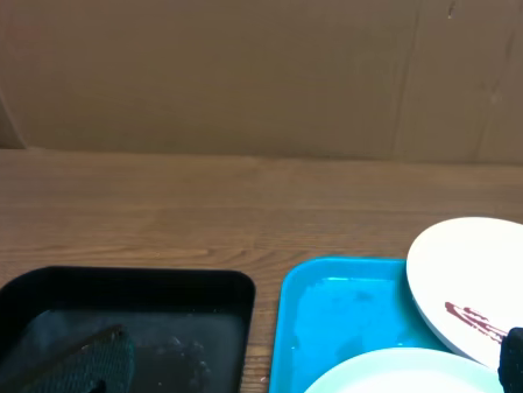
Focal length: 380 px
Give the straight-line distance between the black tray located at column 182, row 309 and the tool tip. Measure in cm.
25.0 cm away.
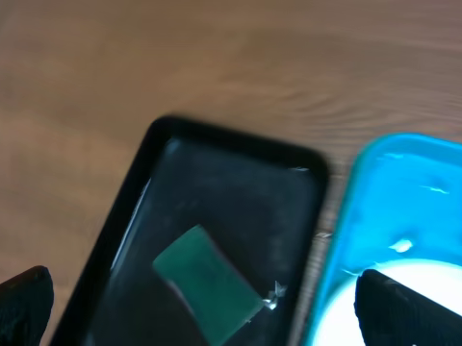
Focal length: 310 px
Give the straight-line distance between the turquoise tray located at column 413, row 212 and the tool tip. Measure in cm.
26.7 cm away.
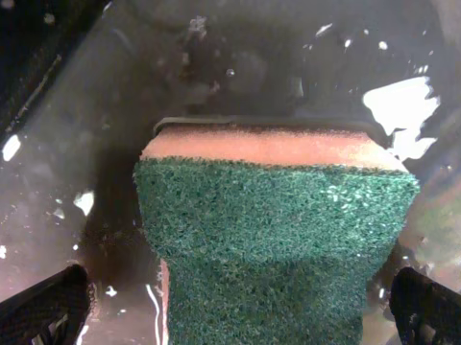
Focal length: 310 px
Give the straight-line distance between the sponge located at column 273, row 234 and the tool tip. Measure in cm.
3.4 cm away.
